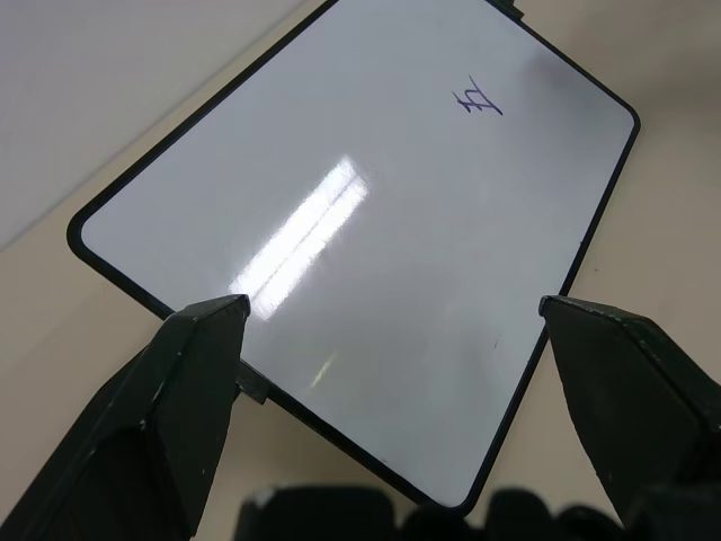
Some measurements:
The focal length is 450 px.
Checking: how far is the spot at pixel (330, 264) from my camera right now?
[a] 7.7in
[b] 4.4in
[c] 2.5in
a
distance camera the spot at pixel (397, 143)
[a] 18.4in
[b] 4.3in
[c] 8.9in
c
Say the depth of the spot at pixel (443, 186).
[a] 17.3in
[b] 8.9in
b
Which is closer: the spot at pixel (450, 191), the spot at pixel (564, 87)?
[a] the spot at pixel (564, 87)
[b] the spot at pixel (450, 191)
b
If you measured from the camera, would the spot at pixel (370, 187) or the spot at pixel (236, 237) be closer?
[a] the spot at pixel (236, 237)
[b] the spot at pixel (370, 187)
a
